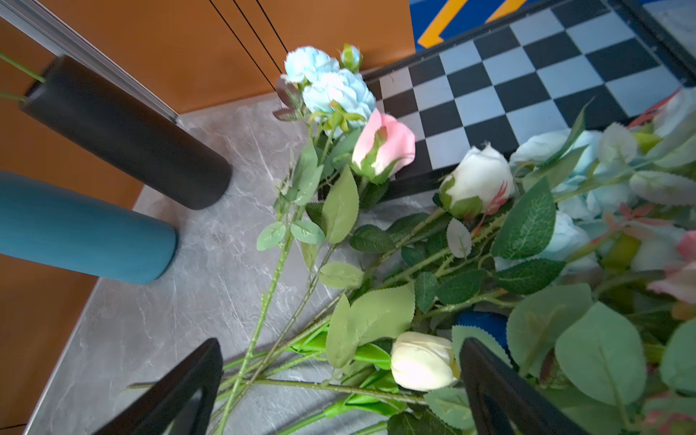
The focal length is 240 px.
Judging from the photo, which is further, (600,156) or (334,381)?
(334,381)

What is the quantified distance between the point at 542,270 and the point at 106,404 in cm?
52.8

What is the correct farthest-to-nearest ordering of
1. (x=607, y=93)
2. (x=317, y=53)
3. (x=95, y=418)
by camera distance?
1. (x=95, y=418)
2. (x=317, y=53)
3. (x=607, y=93)

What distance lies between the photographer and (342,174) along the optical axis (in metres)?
0.238

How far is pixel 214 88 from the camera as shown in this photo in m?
0.523

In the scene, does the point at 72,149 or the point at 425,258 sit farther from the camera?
the point at 72,149

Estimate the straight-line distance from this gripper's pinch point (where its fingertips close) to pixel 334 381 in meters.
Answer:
0.169

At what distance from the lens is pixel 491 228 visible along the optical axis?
18.7cm

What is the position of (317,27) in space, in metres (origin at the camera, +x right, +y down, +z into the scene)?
(-0.034, -0.259, 0.365)

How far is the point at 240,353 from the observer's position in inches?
11.11

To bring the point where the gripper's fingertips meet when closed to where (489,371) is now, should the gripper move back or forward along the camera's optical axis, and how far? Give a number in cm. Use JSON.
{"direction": "back", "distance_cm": 1.7}

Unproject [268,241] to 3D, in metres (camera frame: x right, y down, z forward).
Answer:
(-0.067, 0.025, 0.227)

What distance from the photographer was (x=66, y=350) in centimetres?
41.9

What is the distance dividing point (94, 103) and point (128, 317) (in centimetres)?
30.0

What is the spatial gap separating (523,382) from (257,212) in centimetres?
33.9

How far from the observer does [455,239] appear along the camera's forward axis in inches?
7.77

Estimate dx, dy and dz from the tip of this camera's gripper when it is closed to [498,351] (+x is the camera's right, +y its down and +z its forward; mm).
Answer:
(92, 25, 47)

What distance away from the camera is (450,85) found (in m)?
0.260

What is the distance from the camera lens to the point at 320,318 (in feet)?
0.845

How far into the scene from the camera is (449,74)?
0.266 metres

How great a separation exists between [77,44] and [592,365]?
80.3 centimetres

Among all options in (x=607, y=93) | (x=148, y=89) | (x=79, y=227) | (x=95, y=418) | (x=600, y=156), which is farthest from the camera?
(x=148, y=89)

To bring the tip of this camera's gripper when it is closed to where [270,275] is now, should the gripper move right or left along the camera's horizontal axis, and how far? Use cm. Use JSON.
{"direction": "left", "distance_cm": 8.8}

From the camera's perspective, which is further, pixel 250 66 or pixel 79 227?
pixel 250 66

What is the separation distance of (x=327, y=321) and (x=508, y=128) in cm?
23.4

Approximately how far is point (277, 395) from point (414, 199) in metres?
0.238

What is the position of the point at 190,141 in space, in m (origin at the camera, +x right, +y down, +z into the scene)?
(-0.217, -0.096, 0.354)
